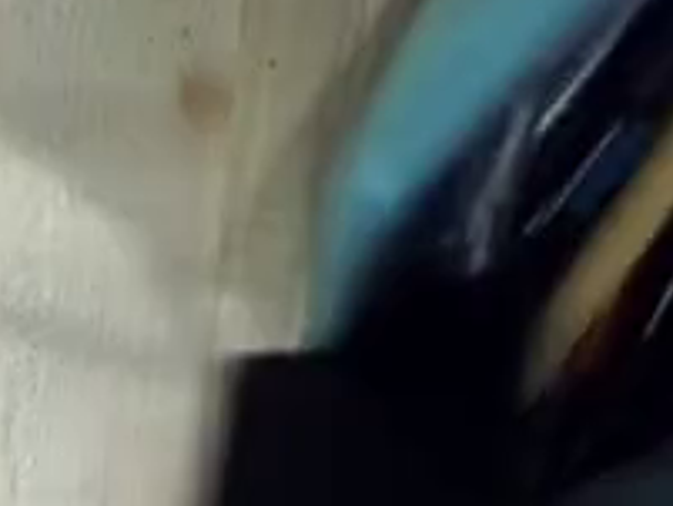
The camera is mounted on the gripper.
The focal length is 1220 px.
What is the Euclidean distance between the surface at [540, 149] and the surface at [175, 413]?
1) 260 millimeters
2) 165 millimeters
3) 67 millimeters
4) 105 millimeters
4

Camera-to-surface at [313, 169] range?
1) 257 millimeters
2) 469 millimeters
1

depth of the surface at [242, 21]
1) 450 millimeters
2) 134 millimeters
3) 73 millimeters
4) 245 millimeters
4

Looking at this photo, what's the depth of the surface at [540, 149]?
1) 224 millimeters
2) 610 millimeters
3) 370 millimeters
1

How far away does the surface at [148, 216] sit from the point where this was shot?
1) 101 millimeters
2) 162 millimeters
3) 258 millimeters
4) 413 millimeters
3

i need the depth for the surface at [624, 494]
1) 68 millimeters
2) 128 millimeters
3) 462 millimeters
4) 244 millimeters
4

